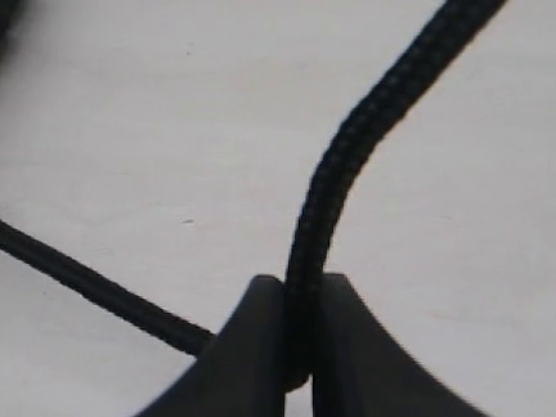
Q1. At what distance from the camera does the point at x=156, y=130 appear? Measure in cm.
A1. Approximately 27.3 centimeters

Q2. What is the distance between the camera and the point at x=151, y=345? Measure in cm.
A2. Approximately 23.3 centimeters

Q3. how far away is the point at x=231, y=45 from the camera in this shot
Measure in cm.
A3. Approximately 29.4 centimeters

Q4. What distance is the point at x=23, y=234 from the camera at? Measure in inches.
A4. Approximately 9.9 inches

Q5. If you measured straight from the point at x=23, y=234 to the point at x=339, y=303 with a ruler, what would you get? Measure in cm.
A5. Approximately 18.6 centimeters

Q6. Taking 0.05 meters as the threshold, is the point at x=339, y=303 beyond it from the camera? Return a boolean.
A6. True

